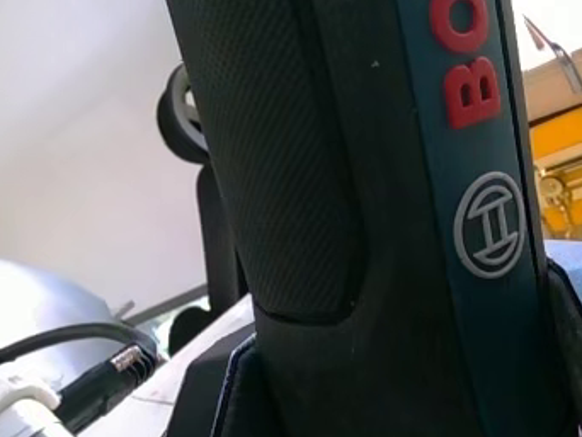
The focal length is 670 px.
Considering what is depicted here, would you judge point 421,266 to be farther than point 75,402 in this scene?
No

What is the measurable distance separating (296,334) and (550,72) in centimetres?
31.9

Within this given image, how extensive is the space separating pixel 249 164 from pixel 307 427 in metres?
0.031

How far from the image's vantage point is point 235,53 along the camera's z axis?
0.063 metres

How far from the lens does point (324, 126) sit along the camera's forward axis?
0.061 meters

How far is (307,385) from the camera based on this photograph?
72 mm

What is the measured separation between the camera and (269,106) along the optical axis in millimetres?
63

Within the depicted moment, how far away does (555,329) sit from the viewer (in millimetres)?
72

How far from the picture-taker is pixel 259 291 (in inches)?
2.88

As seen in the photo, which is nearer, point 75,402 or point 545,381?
point 545,381

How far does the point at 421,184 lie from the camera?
0.061 meters

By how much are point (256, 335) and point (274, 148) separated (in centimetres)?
2.7

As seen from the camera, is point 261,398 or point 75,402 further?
point 75,402

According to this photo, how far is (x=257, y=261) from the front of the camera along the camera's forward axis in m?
0.071

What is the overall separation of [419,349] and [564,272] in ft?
0.069

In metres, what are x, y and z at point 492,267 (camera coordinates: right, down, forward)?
(0.020, 0.005, 0.065)

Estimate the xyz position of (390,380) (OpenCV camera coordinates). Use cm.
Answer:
(1.0, 1.7, 6.7)

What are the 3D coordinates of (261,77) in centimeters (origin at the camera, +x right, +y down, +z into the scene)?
(-0.3, -1.3, 6.2)

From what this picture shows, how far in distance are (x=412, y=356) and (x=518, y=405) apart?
1.4 cm

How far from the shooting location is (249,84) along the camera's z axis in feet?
0.208
